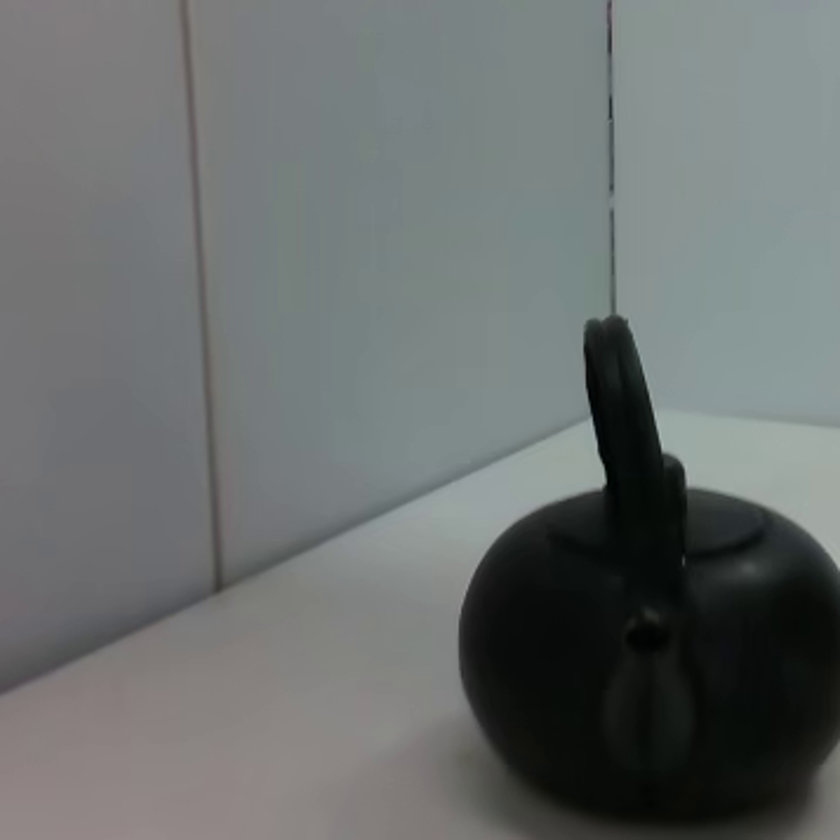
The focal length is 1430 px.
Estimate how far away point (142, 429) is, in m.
0.62
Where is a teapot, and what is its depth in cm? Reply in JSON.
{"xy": [662, 641], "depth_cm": 41.7}
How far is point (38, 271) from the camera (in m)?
0.56
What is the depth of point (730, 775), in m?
0.43
